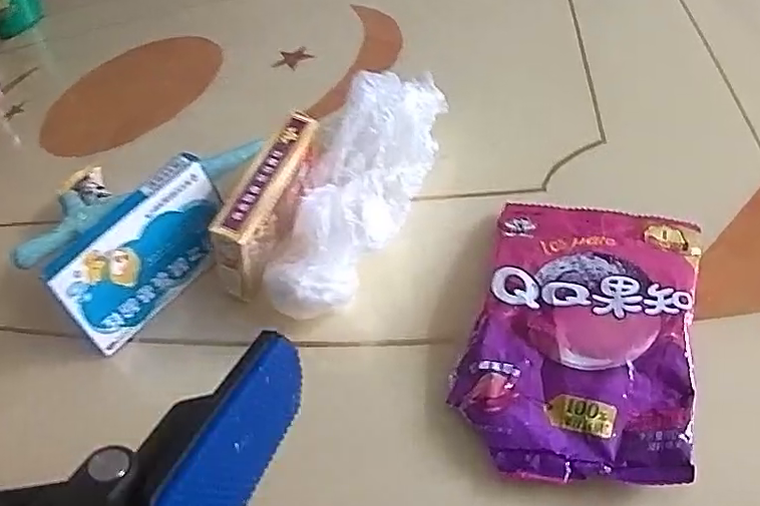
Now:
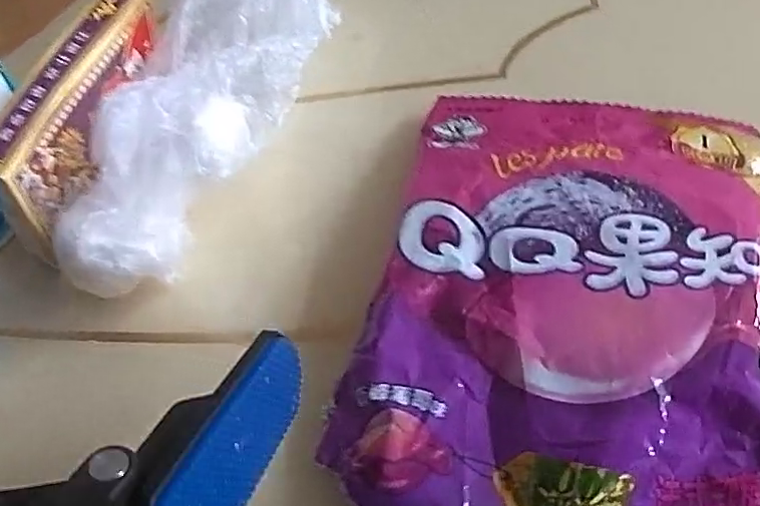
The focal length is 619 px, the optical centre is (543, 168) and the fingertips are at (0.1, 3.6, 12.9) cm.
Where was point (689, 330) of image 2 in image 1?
[646, 336]
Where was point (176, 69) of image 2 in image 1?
[344, 180]
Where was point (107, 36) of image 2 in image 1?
[295, 155]
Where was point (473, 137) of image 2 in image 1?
[529, 230]
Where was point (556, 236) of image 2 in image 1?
[577, 287]
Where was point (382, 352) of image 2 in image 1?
[485, 345]
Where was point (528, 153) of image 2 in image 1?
[562, 241]
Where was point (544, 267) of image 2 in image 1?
[571, 302]
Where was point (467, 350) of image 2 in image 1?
[530, 344]
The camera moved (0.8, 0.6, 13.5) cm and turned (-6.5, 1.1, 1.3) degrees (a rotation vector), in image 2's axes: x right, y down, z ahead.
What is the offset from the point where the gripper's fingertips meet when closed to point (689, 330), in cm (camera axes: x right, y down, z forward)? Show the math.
Same point in image 1: (646, 336)
Lens distortion: too large to triangulate
Estimated depth ~ 13.7 cm
Right of the camera ~ 3.4 cm
Down from the camera ~ 3.8 cm
From the fingertips = (right, down, depth) - fingertips = (3.4, 3.8, 13.7) - (0.1, 3.6, 12.9) = (3.3, 0.2, 0.8) cm
Between the fingers? maybe
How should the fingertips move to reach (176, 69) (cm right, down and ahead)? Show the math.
Same point in image 1: (344, 180)
Lens distortion: too large to triangulate
Estimated depth ~ 16.6 cm
Right of the camera ~ -11.4 cm
Down from the camera ~ -3.1 cm
From the fingertips = (right, down, depth) - fingertips = (-11.4, -3.1, 16.6) - (0.1, 3.6, 12.9) = (-11.5, -6.7, 3.7) cm
Between the fingers? no
